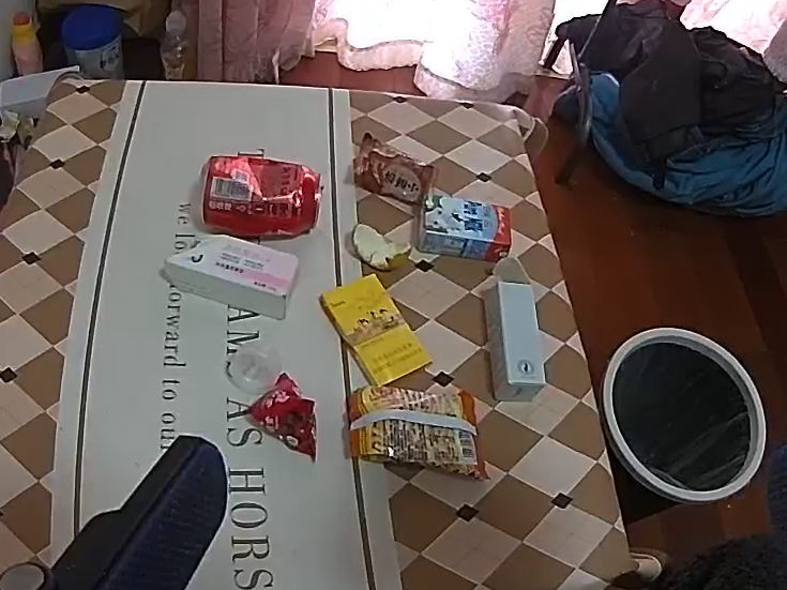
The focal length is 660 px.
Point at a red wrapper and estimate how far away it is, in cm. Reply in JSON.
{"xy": [288, 417], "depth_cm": 47.3}
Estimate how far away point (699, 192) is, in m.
1.38
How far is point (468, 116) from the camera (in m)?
0.79
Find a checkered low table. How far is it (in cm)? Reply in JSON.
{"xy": [114, 272], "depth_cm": 52.6}
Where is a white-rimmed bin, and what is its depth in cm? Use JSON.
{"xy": [676, 364], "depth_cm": 92.6}
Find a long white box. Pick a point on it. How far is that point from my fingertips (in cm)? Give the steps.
Where the fingertips would meet: at (490, 420), depth ≈ 13.1 cm
Long white box: at (514, 342), depth ≈ 56.7 cm
Forward = object depth − fingertip depth = 56.7 − 13.1 = 43.6 cm
Right of the fingertips ≈ 2.0 cm
Down from the fingertips ≈ 4.6 cm
Straight-line distance = √(forward² + right² + down²) = √(43.6² + 2.0² + 4.6²) = 43.9 cm
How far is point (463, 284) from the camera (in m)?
0.63
